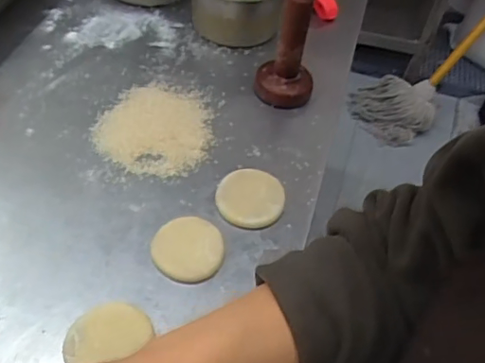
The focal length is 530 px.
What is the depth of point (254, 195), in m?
0.52
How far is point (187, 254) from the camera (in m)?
0.47
